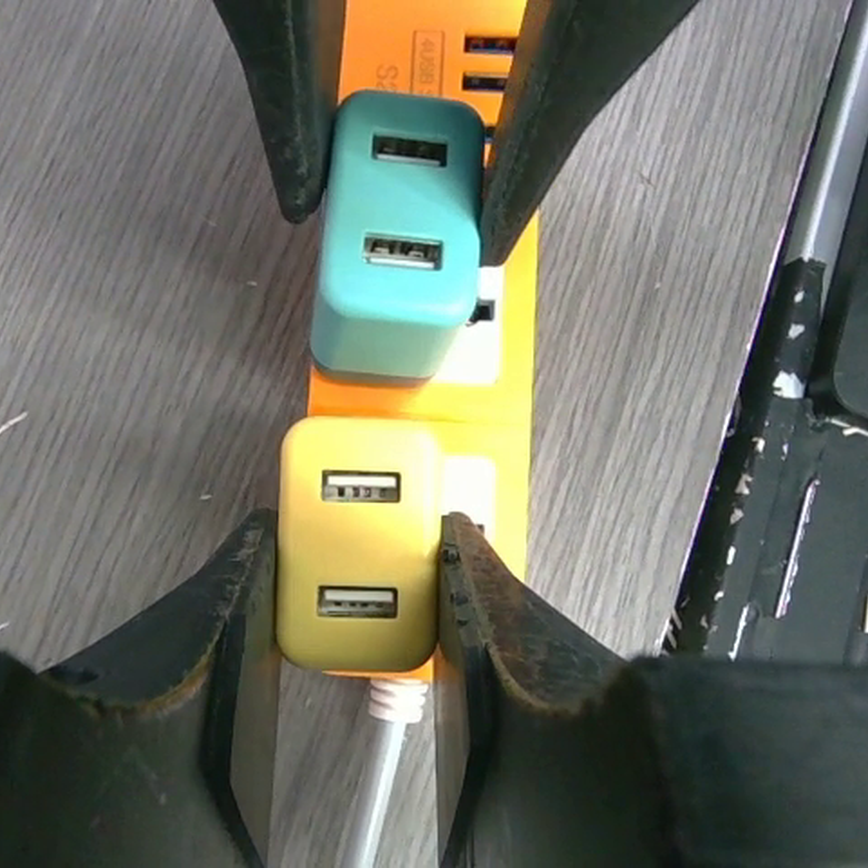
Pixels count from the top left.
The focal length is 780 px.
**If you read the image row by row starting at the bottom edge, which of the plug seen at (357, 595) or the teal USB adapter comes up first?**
The plug.

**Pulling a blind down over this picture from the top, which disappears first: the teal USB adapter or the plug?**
The teal USB adapter.

